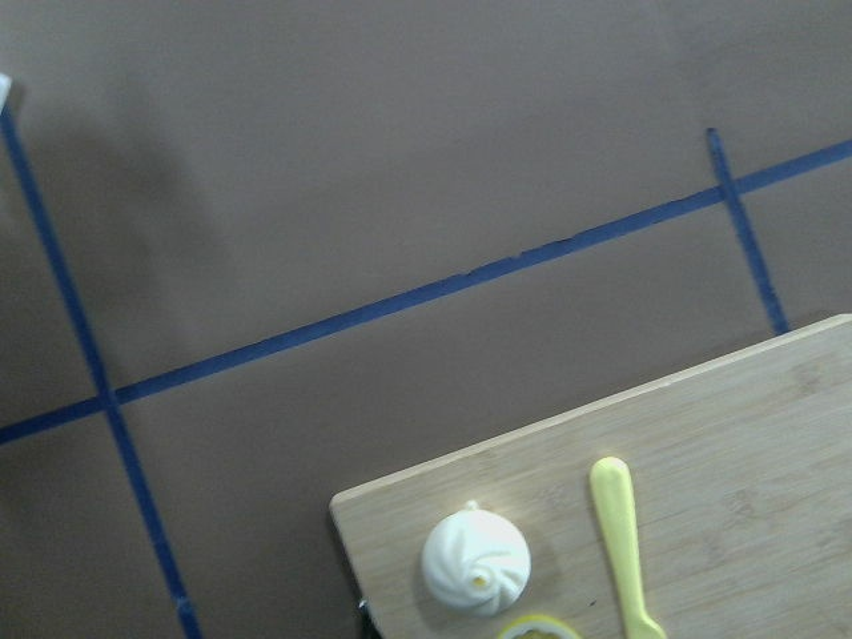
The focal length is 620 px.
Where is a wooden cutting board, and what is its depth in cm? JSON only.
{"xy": [746, 453], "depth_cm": 35.7}
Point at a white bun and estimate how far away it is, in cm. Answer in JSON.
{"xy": [477, 561], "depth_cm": 33.9}
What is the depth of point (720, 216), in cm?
37.3
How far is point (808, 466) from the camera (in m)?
0.356
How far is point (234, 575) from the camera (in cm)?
37.9
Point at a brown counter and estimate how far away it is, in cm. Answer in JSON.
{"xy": [400, 160], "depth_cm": 37.7}
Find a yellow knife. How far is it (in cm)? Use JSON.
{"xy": [621, 533], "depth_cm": 35.7}
